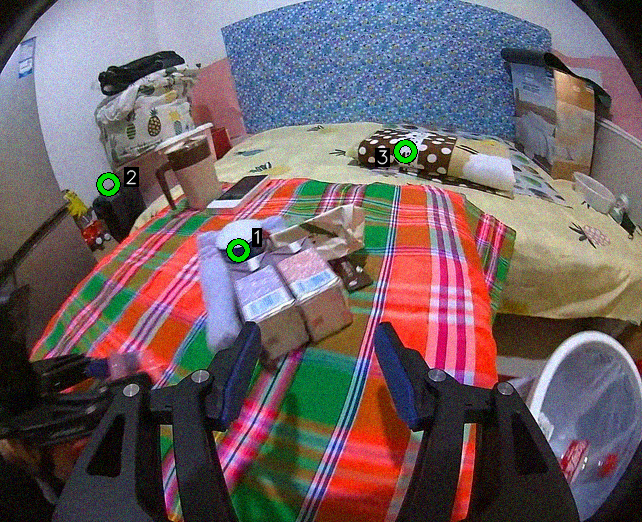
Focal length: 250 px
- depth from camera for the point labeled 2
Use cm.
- 100.4 cm
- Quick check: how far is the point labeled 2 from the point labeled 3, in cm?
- 151.0 cm
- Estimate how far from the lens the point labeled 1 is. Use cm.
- 21.7 cm
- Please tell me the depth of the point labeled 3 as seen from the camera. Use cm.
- 60.6 cm
